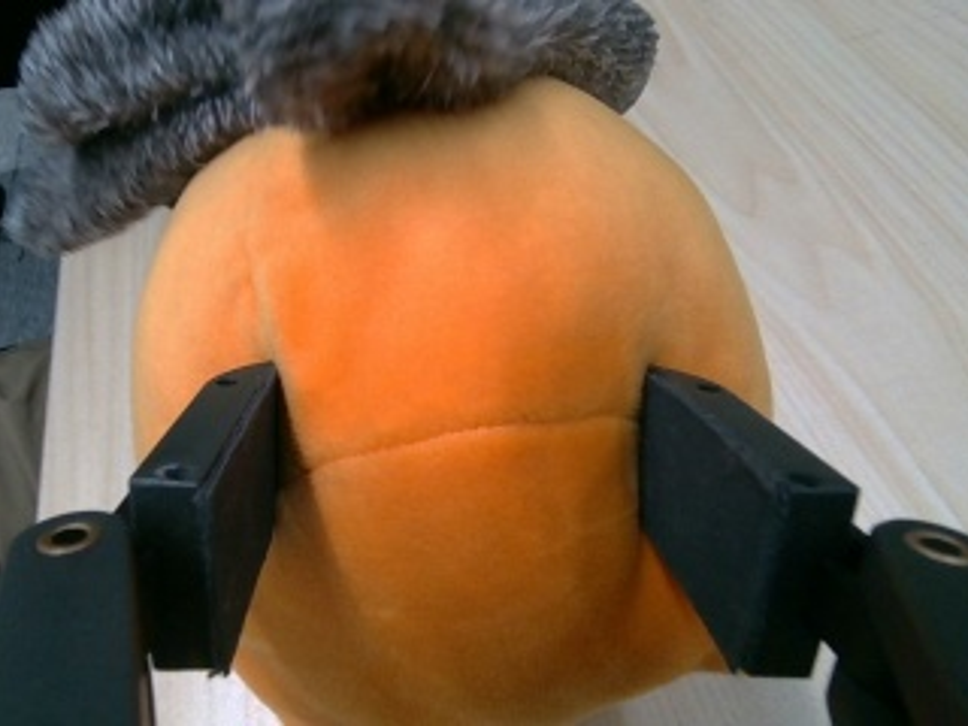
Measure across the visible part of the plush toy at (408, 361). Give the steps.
True size ~ 9.4 cm
Opposite edges: (137, 361), (763, 361)
Apparent size = 763 - 137 = 626 px
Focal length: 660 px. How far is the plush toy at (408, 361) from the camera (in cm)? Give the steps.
Depth = focal length * true size / apparent size = 660 * 9.4 / 626 = 9.9 cm
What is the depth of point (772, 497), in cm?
6.5
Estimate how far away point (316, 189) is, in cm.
10.4
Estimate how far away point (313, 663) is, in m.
0.089
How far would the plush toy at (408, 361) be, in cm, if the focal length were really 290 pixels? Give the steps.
Depth = focal length * true size / apparent size = 290 * 9.4 / 626 = 4.4 cm
